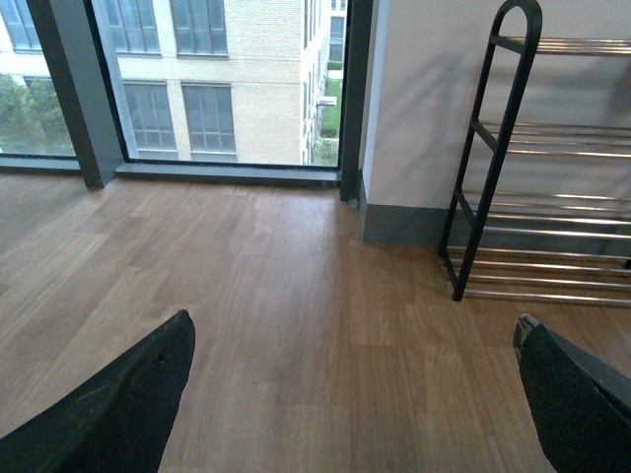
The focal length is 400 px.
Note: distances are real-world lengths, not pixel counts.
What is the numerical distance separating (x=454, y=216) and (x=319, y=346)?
49.4 centimetres

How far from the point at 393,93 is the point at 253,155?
773mm

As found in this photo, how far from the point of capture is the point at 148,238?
1.08 m

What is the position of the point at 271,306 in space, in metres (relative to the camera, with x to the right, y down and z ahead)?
(-0.093, 0.141, 0.838)

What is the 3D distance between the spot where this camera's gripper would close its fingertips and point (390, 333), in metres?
0.71

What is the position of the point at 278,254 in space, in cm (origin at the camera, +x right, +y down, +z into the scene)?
(-9.3, 3.6, 100.7)

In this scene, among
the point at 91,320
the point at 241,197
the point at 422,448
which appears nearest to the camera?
the point at 422,448

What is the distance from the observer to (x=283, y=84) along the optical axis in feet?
4.46

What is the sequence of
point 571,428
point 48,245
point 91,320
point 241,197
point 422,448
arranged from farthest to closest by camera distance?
point 241,197 → point 48,245 → point 91,320 → point 422,448 → point 571,428

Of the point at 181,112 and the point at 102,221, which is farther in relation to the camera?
the point at 181,112

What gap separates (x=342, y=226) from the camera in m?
1.14

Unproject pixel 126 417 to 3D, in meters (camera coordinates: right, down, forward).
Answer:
(-0.034, 0.032, 0.071)

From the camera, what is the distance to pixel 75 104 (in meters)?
1.25

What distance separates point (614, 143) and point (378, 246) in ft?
1.84

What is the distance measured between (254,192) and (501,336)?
88.1 centimetres

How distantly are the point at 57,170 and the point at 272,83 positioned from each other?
0.88 metres

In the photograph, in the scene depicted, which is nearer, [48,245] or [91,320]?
[91,320]

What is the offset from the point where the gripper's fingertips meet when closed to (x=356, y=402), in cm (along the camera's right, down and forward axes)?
(5.9, 24.7, 54.8)

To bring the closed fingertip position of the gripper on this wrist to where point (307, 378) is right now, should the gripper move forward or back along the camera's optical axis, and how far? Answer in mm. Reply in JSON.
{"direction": "forward", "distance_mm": 585}

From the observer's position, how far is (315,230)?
112.2 centimetres

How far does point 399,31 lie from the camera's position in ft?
2.55

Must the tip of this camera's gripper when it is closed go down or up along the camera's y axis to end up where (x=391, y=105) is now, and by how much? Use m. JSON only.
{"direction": "up", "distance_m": 0.317}

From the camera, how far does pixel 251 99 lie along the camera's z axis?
54.98 inches

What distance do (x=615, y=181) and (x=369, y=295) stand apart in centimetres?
63.3

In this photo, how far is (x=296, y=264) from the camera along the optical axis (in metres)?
0.97

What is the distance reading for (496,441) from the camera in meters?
0.59

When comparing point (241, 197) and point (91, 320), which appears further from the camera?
point (241, 197)
